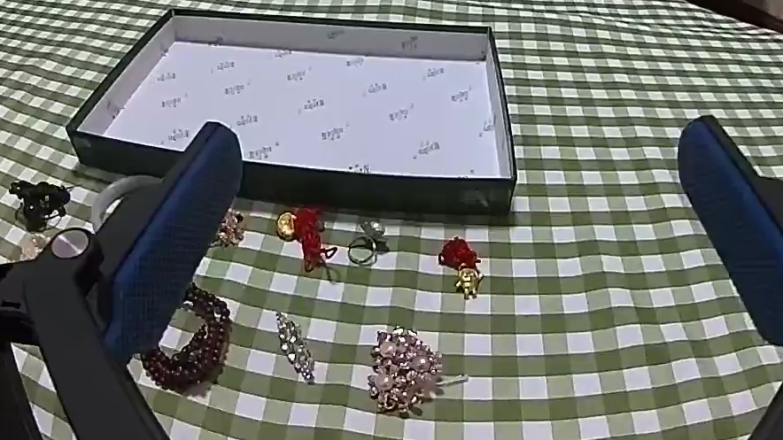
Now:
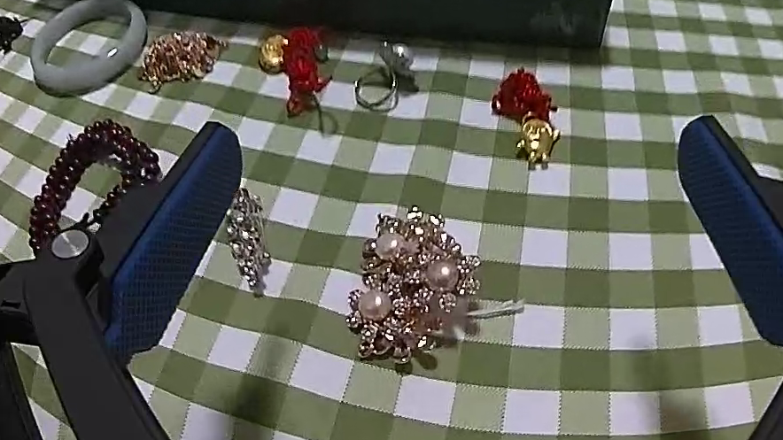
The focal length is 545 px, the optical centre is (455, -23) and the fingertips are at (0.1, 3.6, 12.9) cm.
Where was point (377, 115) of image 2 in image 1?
[365, 268]
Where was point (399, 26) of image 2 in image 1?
[370, 202]
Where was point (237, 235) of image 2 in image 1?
[291, 349]
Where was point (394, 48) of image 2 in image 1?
[370, 223]
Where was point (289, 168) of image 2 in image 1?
[313, 306]
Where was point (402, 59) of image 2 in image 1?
[377, 231]
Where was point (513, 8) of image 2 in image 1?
[448, 192]
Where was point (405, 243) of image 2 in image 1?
[397, 347]
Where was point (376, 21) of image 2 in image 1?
[352, 197]
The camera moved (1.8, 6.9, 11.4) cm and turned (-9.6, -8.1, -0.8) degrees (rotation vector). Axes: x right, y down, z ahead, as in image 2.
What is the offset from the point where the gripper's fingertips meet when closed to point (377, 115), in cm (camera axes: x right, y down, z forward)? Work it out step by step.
In image 1: (365, 268)
Lens distortion: too large to triangulate
Depth by eye ≈ 20.8 cm
Right of the camera ≈ -3.1 cm
Down from the camera ≈ 5.4 cm
From the fingertips = (right, down, depth) − fingertips = (-3.1, 5.4, 20.8) − (0.1, 3.6, 12.9) = (-3.2, 1.8, 7.9) cm
If I closed now, would that point be between the fingertips? no
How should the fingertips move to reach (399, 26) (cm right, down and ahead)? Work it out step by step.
In image 1: (370, 202)
Lens distortion: too large to triangulate
Depth by eye ≈ 24.6 cm
Right of the camera = (x − centre x) × depth ÷ focal length = (399 − 455) × 24.6 ÷ 545 = -2.5 cm
Down from the camera = (y − centre y) × depth ÷ focal length = (26 − (-23)) × 24.6 ÷ 545 = 2.2 cm
From the fingertips = (right, down, depth) − fingertips = (-2.5, 2.2, 24.6) − (0.1, 3.6, 12.9) = (-2.6, -1.4, 11.7) cm
If I closed now, would that point be between the fingertips? no
